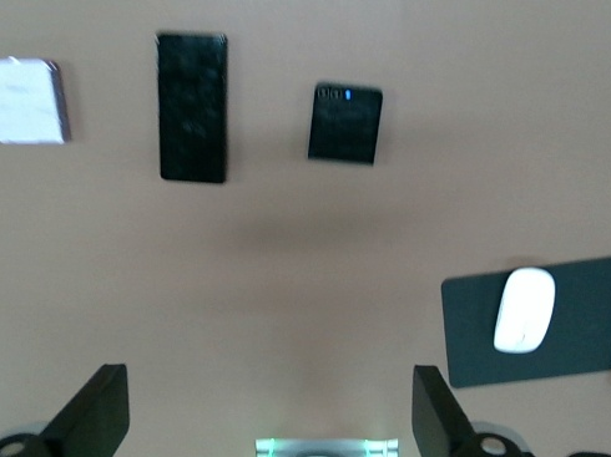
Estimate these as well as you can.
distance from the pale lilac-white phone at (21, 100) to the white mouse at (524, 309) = 24 inches
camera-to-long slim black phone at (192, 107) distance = 20 inches
